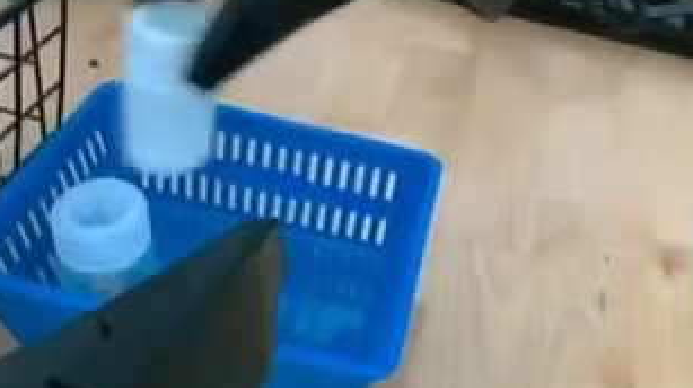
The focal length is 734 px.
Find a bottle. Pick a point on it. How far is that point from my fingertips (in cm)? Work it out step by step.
Where the fingertips would meet: pixel (496, 239), depth ≈ 11.0 cm
Bottle: pixel (163, 88), depth ≈ 24.8 cm
Forward = object depth − fingertip depth = 24.8 − 11.0 = 13.8 cm
Right of the fingertips ≈ -10.0 cm
Down from the fingertips ≈ -2.7 cm
Distance = √(forward² + right² + down²) = √(13.8² + (-10.0)² + (-2.7)²) = 17.3 cm
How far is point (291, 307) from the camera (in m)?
0.31
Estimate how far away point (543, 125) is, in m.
0.44
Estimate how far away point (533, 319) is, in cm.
32.4
